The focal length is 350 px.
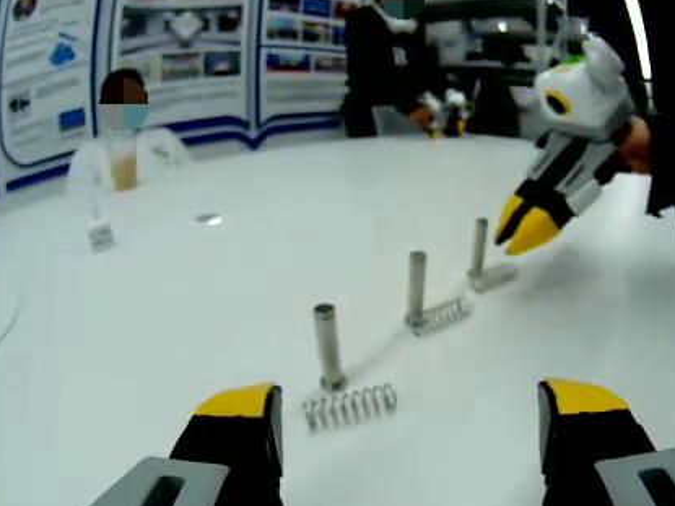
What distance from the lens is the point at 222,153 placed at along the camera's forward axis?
85.57 inches

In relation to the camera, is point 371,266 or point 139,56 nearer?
point 371,266

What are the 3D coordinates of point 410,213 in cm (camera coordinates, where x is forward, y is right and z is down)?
(49.2, 10.6, -5.7)

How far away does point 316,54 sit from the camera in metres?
2.29

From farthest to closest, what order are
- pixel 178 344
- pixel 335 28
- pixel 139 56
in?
pixel 335 28 > pixel 139 56 > pixel 178 344

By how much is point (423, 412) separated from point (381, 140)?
1243 mm

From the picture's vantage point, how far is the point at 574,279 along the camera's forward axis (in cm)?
29.2

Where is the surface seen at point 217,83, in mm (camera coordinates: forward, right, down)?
(1951, -826, -1055)

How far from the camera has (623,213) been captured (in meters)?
0.46

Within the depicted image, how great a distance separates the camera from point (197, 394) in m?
0.20

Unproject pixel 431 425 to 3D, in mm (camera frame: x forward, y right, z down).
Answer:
(171, 48, 98)

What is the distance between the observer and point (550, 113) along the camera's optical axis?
0.797ft

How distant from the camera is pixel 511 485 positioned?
12.6 cm

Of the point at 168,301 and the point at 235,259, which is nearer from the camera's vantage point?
the point at 168,301

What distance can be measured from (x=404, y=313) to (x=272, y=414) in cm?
19.3

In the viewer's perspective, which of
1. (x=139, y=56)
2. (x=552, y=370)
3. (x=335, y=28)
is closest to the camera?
(x=552, y=370)

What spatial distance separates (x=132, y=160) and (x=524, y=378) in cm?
87.9

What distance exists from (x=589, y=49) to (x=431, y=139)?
120.1cm

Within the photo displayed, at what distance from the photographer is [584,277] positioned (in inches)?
11.51

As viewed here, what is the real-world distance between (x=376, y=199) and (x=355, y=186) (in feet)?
0.32

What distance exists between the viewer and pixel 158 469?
0.06m

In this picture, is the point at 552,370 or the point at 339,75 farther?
the point at 339,75

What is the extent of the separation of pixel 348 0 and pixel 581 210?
2.82 m
